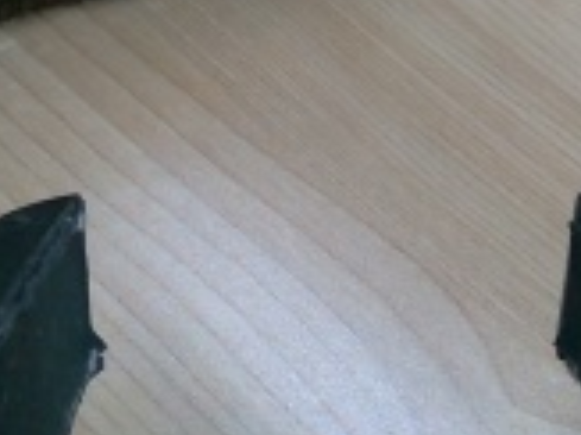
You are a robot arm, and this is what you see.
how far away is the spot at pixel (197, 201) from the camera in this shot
205 millimetres
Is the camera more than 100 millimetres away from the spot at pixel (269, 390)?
yep
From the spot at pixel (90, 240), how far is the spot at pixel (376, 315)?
75 millimetres
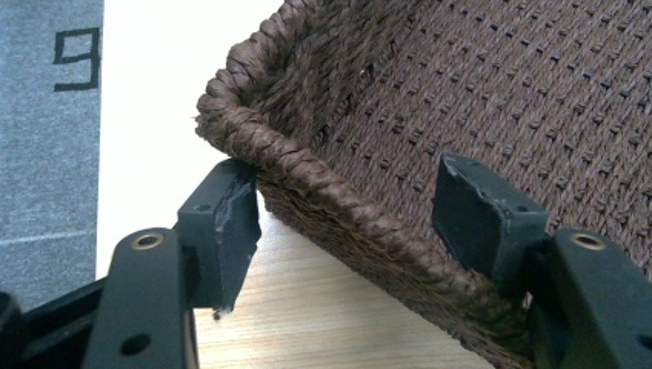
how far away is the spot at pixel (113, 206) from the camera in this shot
193 millimetres
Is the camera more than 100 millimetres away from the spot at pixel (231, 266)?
nope
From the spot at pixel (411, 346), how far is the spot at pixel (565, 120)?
159 millimetres
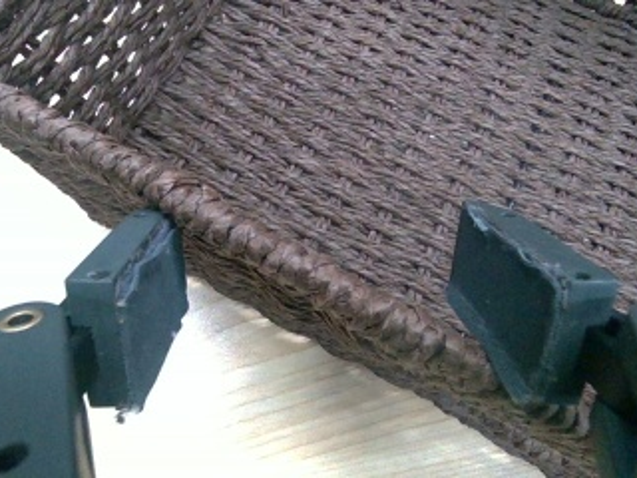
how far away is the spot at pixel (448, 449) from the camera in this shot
185 millimetres
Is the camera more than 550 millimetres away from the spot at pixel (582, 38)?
nope
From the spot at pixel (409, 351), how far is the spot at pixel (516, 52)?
228 millimetres
